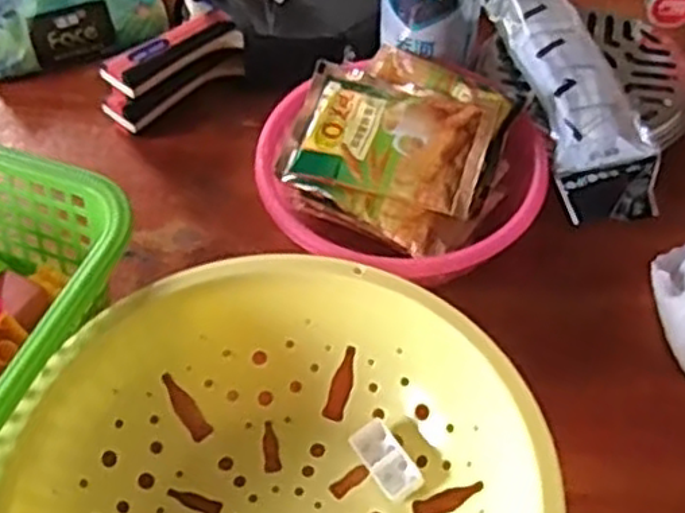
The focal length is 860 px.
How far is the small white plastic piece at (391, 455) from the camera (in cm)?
44.4
